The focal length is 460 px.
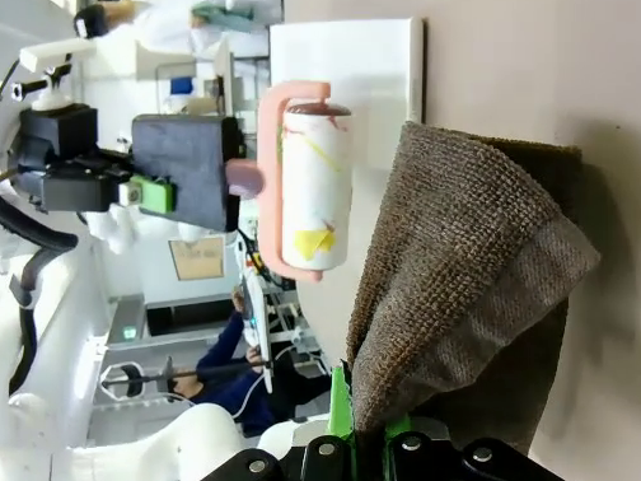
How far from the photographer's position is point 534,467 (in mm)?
83

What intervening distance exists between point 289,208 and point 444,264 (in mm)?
198

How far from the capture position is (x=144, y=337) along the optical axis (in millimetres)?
5264

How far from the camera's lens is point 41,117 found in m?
0.34

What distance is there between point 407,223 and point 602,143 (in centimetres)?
10.5

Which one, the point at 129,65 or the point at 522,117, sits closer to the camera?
the point at 522,117

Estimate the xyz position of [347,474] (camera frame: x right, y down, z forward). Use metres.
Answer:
(0.005, 0.051, 0.094)

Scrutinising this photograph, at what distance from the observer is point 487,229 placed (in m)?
0.10

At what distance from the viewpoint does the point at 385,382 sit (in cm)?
10.8

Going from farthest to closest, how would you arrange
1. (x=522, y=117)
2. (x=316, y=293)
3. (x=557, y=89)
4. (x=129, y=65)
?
(x=129, y=65), (x=316, y=293), (x=522, y=117), (x=557, y=89)

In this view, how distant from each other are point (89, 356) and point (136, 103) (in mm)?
2829

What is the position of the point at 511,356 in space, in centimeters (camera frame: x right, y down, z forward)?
(6.3, 3.8, 14.1)

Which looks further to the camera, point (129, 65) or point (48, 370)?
point (129, 65)

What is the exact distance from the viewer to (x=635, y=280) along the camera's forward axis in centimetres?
15.0

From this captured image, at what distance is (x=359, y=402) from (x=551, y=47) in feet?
0.56

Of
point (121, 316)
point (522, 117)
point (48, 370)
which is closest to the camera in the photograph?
point (522, 117)

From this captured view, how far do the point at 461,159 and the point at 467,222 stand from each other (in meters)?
0.02

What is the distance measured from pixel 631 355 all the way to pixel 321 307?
1.761ft

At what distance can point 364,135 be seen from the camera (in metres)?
0.33

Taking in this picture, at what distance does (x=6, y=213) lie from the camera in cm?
34.6

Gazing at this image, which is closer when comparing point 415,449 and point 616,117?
point 415,449

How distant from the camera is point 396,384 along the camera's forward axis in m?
0.11

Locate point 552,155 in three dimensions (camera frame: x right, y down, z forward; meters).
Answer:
(0.078, -0.029, 0.142)
